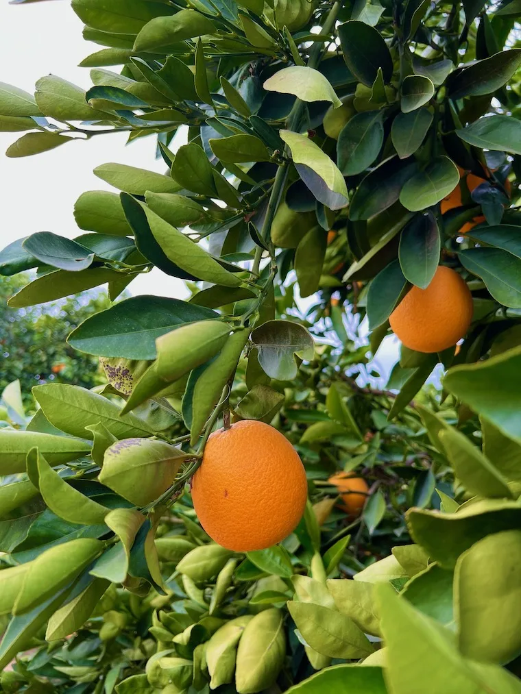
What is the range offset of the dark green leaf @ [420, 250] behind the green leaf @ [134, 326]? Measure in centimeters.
11.2

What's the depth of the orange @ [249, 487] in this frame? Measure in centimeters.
51.7

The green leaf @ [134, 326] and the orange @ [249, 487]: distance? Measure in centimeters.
13.0

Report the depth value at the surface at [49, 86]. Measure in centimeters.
58.9

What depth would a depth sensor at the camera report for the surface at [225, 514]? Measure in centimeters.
52.0

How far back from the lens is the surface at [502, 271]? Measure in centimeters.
59.1

